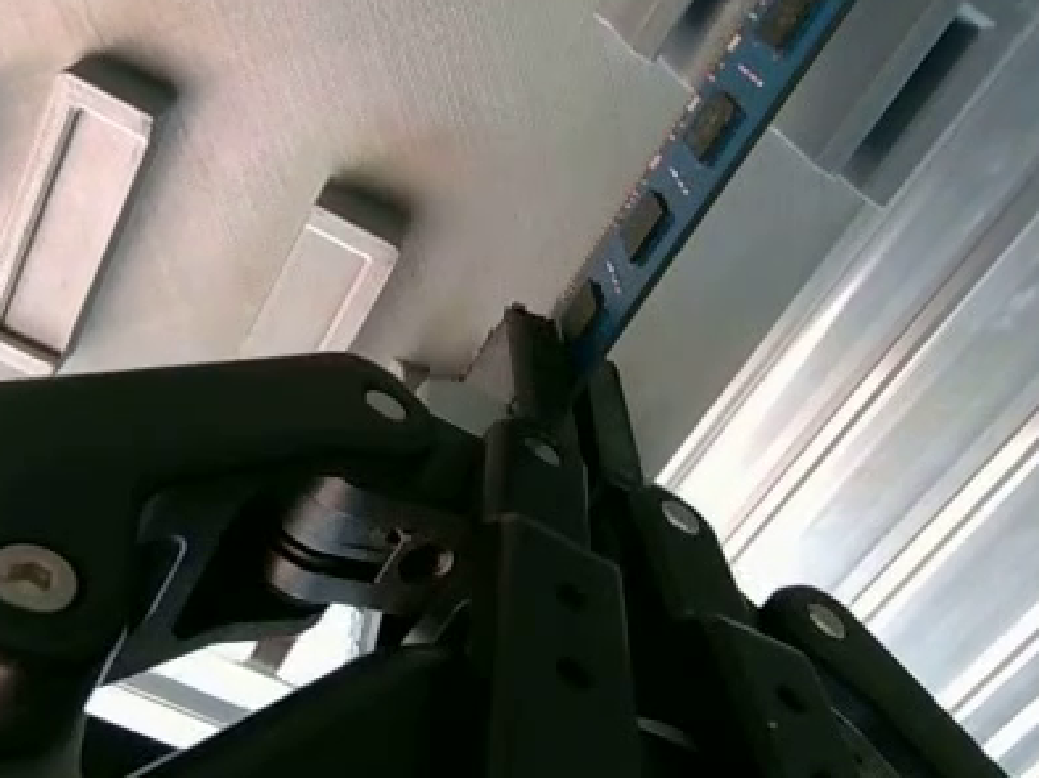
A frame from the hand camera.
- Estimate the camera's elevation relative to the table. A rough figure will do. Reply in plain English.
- The lens's height over the table is 19 cm.
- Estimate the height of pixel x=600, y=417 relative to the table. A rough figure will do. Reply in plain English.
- Pixel x=600, y=417 is 6 cm above the table.
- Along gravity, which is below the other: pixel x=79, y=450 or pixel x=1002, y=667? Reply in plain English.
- Of pixel x=79, y=450 and pixel x=1002, y=667, pixel x=1002, y=667 is lower.
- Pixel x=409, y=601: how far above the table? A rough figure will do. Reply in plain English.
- Measured up from the table, pixel x=409, y=601 is at 10 cm.
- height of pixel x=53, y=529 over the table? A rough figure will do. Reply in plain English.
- Relative to the table, the height of pixel x=53, y=529 is 13 cm.
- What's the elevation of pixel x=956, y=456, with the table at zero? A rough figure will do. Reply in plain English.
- Measured up from the table, pixel x=956, y=456 is at 0 cm.
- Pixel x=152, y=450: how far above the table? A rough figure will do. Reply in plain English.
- Relative to the table, the height of pixel x=152, y=450 is 11 cm.
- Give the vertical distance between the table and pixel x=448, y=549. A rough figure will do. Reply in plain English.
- Relative to the table, the height of pixel x=448, y=549 is 10 cm.
